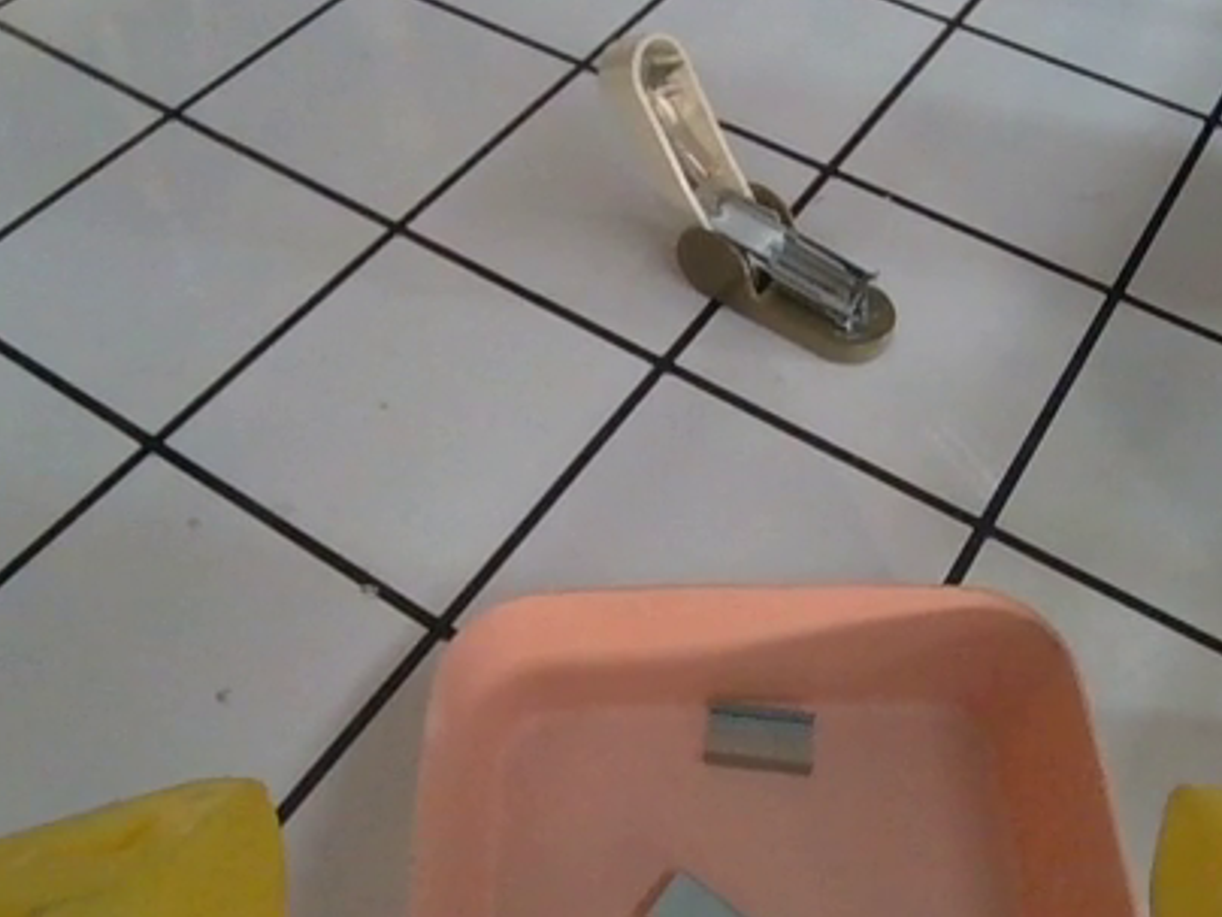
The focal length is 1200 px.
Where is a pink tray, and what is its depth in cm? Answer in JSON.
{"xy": [558, 797], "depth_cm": 26.5}
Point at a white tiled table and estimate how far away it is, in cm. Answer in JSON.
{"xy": [195, 282], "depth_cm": 35.9}
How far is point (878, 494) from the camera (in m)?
0.319
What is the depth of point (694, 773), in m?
0.269
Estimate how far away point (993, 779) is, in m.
0.268
